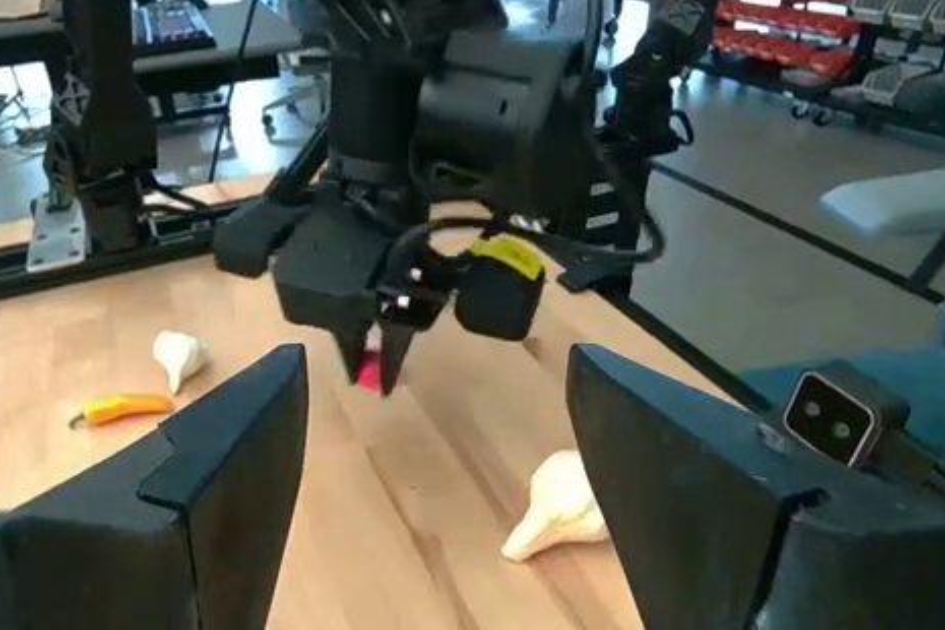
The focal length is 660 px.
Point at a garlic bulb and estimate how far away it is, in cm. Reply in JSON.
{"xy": [563, 519], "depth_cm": 31.9}
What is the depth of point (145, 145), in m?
0.576
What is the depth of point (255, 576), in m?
0.077
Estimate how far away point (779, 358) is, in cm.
169.8
